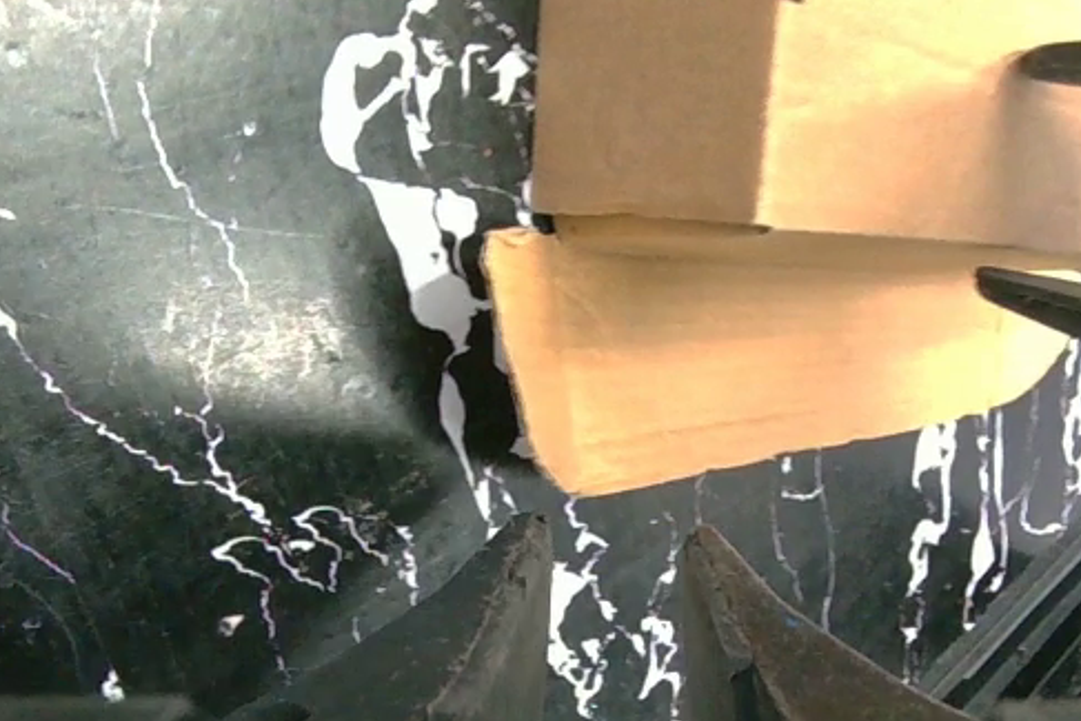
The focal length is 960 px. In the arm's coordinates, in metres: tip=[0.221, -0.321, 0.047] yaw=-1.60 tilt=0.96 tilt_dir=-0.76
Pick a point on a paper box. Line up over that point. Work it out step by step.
Paper box: pixel (784, 25)
Going straight down, the gripper lands at: (480, 495)
Error right in the image ≈ 0.015 m
Error up in the image ≈ 0.075 m
Image right, in the arm's axes = (cos(yaw), sin(yaw)) = (cos(-1.60), sin(-1.60)) = (-0.029, -1.000)
Image up, in the arm's axes = (-sin(yaw), cos(yaw)) = (1.000, -0.029)
Move = error right * image right + error up * image up = 0.015 * (-0.029, -1.000) + 0.075 * (1.000, -0.029) = (0.075, -0.017) m
Goal = tip + move = (0.221, -0.321) + (0.075, -0.017) = (0.296, -0.338) m
Distance to move = sqrt(0.075^2 + (-0.017)^2) = 0.077 m
Lined up before moving (within 0.02 m)? 0.077 >= 0.02, so no
